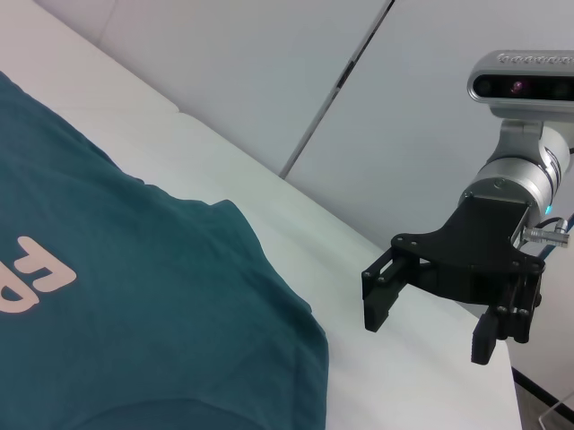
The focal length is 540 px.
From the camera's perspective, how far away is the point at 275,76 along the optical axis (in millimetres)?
820

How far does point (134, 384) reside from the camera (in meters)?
0.309

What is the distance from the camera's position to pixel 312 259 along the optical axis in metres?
0.620

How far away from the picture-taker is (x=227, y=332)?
0.397 metres

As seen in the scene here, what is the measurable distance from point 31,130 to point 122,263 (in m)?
0.190

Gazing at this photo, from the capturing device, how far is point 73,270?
368 mm

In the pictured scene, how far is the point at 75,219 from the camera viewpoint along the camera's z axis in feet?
1.383

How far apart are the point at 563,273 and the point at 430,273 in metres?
1.170

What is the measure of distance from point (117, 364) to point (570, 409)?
174.3 centimetres

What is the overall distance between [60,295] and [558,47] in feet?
2.203

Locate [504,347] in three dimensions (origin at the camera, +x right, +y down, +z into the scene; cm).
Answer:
(29.9, 17.3, 73.9)

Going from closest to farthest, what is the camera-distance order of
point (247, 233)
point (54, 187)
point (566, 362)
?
point (54, 187)
point (247, 233)
point (566, 362)

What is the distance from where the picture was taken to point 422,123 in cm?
77.3

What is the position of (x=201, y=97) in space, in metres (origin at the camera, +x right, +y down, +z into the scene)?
(-0.125, -0.192, 0.863)

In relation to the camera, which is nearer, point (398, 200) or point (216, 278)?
point (216, 278)

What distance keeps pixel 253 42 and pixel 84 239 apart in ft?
1.667

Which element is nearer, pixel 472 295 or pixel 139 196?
pixel 472 295

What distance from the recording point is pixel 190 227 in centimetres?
48.3

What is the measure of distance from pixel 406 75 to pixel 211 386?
22.31 inches

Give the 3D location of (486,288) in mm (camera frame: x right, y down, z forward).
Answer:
(129, 44, 346)

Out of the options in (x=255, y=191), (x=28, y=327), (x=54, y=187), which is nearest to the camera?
(x=28, y=327)

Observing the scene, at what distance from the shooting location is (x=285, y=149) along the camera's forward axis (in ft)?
2.759

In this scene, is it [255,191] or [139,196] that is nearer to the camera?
[139,196]
